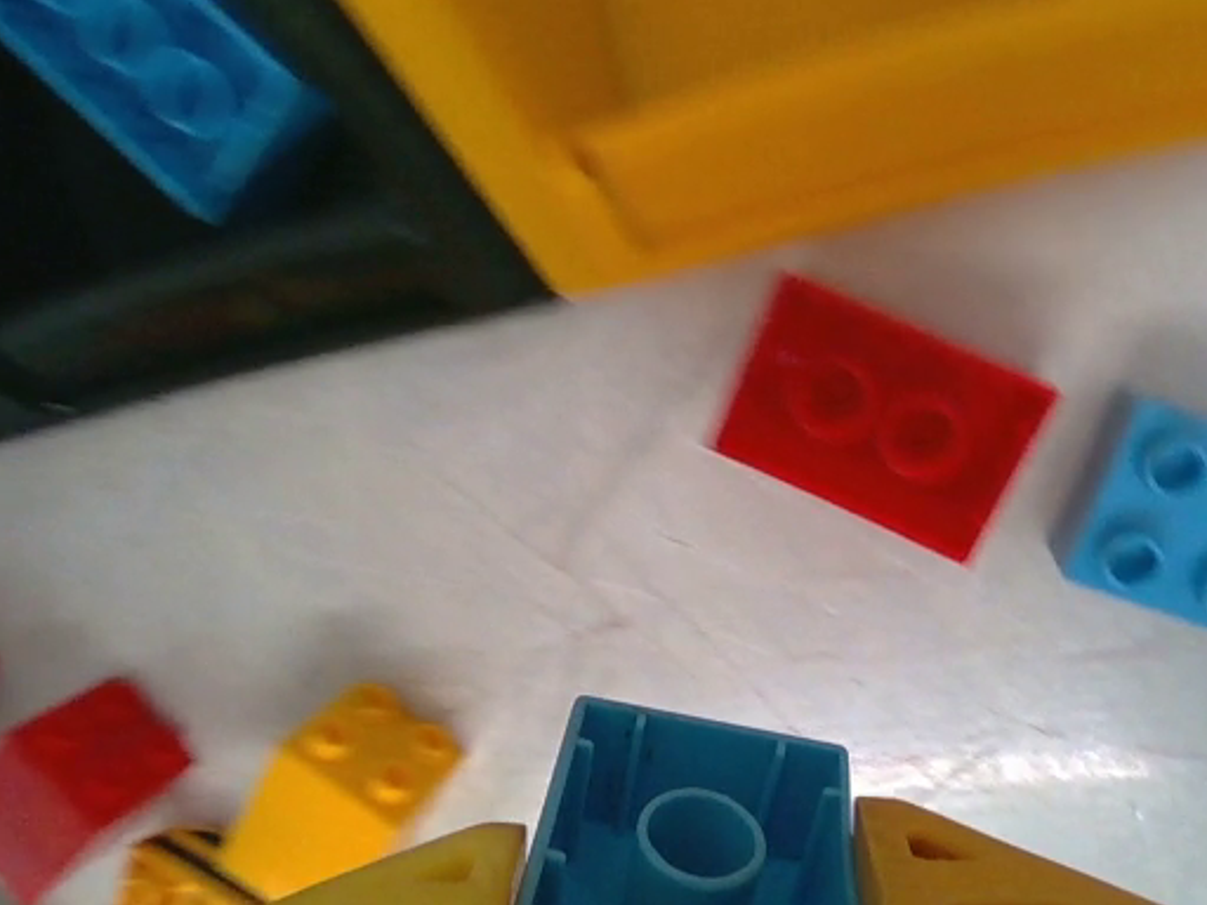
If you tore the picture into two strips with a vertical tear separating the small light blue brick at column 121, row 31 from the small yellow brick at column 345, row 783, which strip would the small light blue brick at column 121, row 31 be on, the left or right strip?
left
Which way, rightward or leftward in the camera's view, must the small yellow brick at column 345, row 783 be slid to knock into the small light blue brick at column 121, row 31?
leftward
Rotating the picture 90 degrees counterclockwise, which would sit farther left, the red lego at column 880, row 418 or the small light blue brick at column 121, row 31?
the small light blue brick
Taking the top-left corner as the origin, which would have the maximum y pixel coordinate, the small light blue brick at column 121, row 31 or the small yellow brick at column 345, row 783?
the small yellow brick
